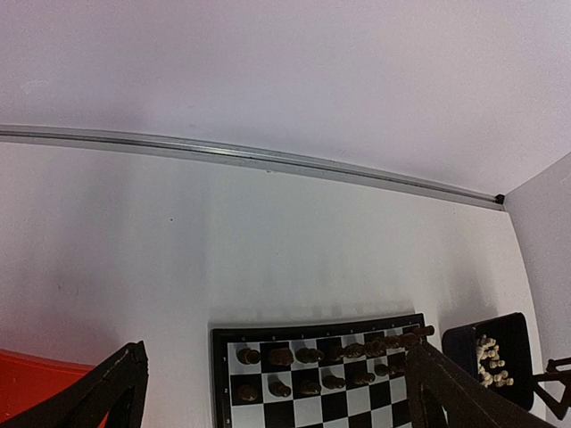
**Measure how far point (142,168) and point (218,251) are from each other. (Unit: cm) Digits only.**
13.6

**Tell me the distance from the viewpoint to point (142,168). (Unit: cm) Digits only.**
34.0

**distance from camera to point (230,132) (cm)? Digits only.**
39.5

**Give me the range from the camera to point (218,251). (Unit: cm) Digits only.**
32.9

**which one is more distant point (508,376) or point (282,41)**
point (508,376)

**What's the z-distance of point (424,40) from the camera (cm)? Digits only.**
26.9

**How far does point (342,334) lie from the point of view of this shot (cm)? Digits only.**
31.7

